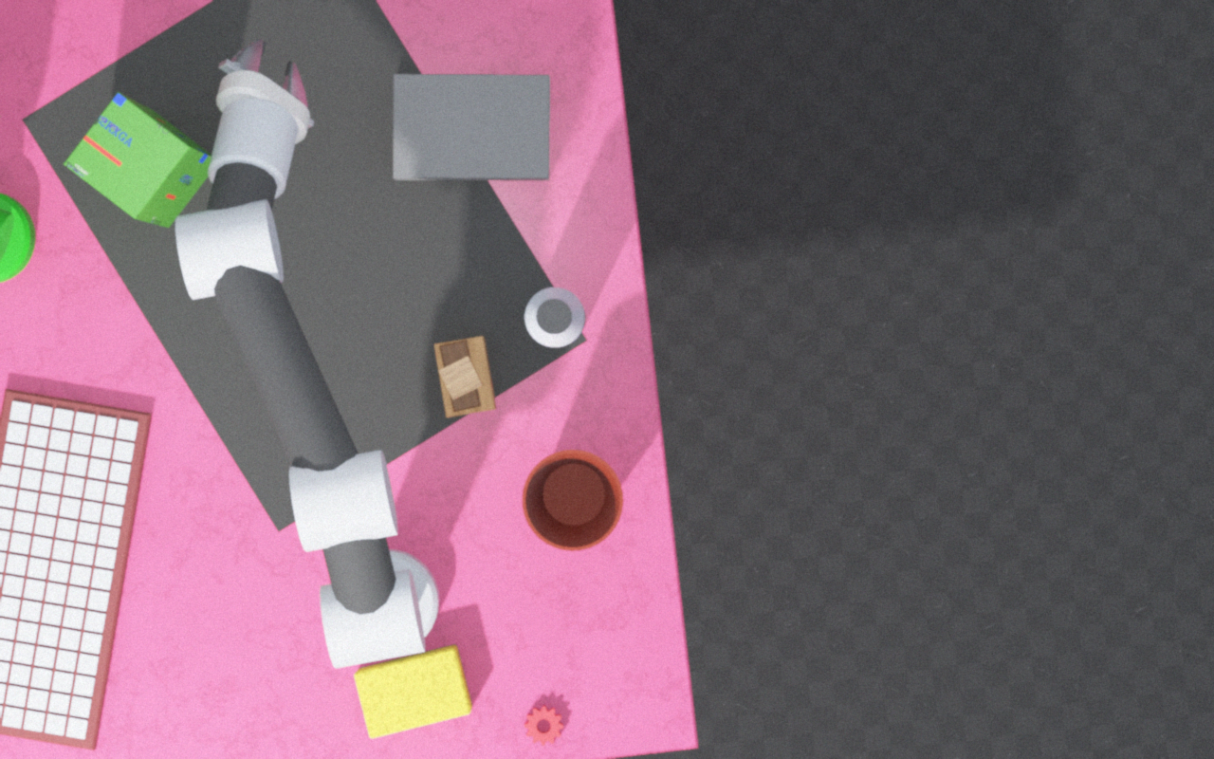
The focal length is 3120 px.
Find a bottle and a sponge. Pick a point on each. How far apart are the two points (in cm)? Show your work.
Bottle: pixel (555, 317), depth ≈ 260.1 cm
Sponge: pixel (413, 691), depth ≈ 272.0 cm
Offset across the image ≈ 34.7 cm
Depth offset = 272.0 - 260.1 = 11.9 cm
Straight-line distance = sqrt(offset across the image^2 + depth offset^2) = sqrt(34.7^2 + 11.9^2) = 36.7 cm
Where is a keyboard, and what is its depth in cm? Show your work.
Location: (63, 559)
Edge pixels: (22, 737), (78, 401)
Span in the image = sqrt((78 - 22)^2 + (737 - 401)^2) = 341 px
Actual span ≈ 30.0 cm
Depth = focal length * actual span / span in the image = 3120 * 30.0 / 341 = 274.5 cm
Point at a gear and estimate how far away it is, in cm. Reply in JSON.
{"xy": [537, 731], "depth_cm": 274.6}
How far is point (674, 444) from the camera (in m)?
3.379
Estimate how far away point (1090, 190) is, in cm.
337.6
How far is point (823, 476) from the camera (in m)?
3.380
